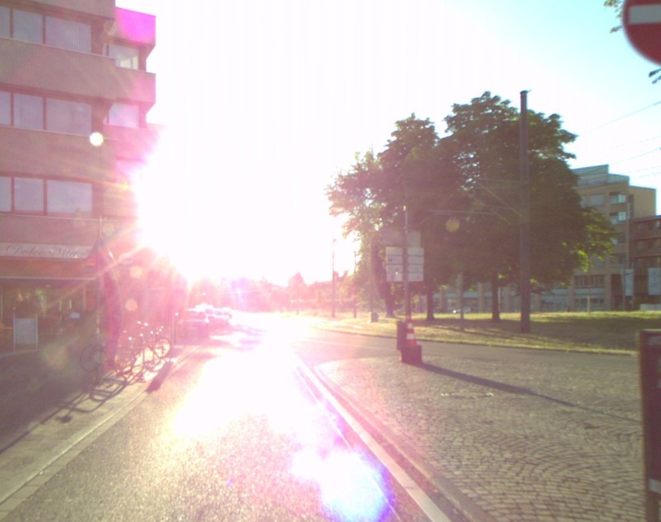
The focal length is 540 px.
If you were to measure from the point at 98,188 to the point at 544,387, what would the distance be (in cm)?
2172

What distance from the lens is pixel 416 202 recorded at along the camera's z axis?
35.5 metres

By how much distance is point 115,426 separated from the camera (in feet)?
23.6

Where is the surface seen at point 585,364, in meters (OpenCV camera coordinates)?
(6.29, 2.69, 14.51)

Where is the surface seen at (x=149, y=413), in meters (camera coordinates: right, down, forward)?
(-2.94, 2.47, 8.20)

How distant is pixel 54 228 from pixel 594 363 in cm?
2133

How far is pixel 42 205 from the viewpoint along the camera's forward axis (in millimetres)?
27693

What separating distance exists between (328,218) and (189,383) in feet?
141

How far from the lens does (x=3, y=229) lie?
21.9 metres

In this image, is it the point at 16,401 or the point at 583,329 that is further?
the point at 583,329

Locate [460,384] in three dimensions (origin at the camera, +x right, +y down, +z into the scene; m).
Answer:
(2.43, 2.40, 10.65)

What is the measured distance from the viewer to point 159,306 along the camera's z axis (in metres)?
58.6

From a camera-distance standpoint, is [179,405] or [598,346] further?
[598,346]

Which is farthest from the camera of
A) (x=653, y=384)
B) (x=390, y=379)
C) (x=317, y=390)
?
(x=390, y=379)

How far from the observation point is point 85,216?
24634 mm

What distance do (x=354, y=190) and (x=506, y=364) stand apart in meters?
35.6

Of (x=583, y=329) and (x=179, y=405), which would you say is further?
(x=583, y=329)

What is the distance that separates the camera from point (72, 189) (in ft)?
80.3

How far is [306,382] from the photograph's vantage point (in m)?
11.3

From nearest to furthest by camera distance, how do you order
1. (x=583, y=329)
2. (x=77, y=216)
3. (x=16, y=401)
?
(x=16, y=401), (x=77, y=216), (x=583, y=329)

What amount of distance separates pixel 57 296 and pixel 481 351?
2575 cm

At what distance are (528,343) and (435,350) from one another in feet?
17.0

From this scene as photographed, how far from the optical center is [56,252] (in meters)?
22.9
